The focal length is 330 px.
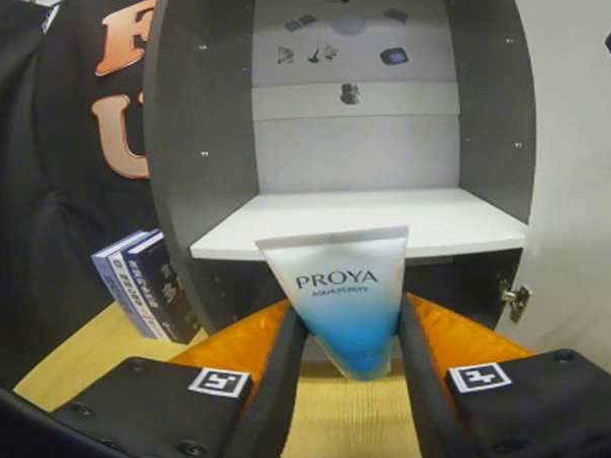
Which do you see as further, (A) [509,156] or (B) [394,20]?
(B) [394,20]

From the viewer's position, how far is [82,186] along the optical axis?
95.8cm

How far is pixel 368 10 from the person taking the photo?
541 mm

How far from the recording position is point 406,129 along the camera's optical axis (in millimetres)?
618

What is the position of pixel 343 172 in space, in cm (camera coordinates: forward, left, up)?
(66.5, -7.6, 13.0)

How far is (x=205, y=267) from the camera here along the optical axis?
397mm

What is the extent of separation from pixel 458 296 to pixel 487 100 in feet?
1.394

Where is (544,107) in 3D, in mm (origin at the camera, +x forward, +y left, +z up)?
(256, -243, 137)

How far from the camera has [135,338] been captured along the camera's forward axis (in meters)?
0.694

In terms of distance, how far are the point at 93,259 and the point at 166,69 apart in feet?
1.569

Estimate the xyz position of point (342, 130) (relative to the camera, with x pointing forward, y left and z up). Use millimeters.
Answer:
(634, -71, 225)

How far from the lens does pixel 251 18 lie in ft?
1.807

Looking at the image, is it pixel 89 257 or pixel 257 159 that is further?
pixel 89 257

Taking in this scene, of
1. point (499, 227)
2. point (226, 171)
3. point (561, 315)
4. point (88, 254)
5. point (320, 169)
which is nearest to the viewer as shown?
point (561, 315)

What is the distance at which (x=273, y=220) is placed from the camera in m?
0.475

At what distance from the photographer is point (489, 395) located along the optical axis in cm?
6.7

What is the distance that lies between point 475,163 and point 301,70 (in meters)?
0.400

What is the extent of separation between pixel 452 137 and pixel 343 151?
0.751 feet

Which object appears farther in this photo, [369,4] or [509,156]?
[369,4]

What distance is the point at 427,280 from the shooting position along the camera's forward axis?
69.1cm

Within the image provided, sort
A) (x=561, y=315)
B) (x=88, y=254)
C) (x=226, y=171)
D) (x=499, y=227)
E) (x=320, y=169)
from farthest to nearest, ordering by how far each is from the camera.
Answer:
(x=88, y=254) > (x=320, y=169) > (x=226, y=171) > (x=499, y=227) > (x=561, y=315)

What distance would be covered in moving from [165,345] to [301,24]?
33.42 inches

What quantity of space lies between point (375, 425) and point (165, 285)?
1.573ft
